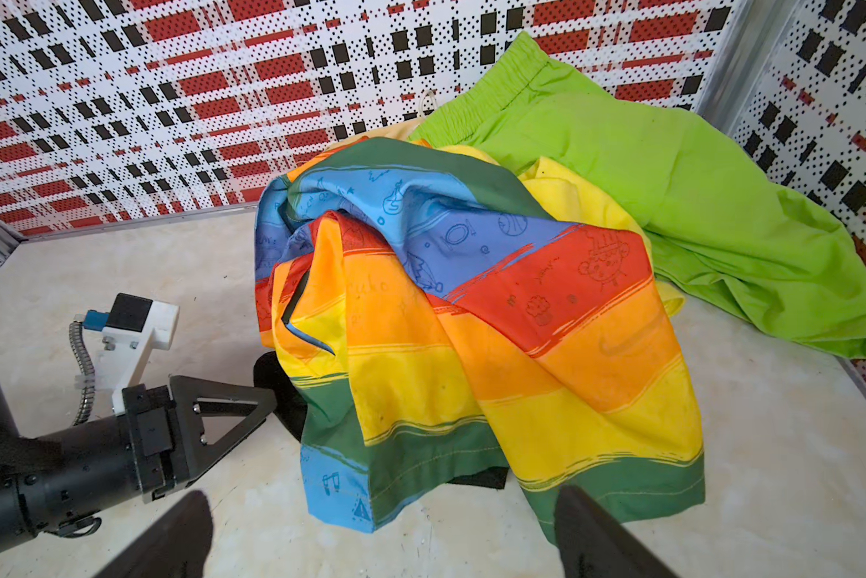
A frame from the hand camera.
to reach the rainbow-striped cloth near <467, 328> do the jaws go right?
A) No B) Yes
B) Yes

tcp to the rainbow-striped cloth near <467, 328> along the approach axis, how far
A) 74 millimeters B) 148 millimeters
B) 148 millimeters

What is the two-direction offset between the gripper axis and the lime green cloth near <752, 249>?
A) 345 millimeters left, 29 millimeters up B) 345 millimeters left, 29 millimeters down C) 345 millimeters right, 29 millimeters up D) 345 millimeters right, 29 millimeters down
D) 345 millimeters right, 29 millimeters down

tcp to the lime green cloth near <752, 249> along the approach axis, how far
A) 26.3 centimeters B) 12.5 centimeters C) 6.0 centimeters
A) 26.3 centimeters

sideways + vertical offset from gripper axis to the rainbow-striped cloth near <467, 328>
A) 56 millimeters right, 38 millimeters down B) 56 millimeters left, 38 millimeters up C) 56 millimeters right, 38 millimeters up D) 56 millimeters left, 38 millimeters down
A) 56 millimeters right, 38 millimeters down

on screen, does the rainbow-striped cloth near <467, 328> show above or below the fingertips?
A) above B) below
A) above

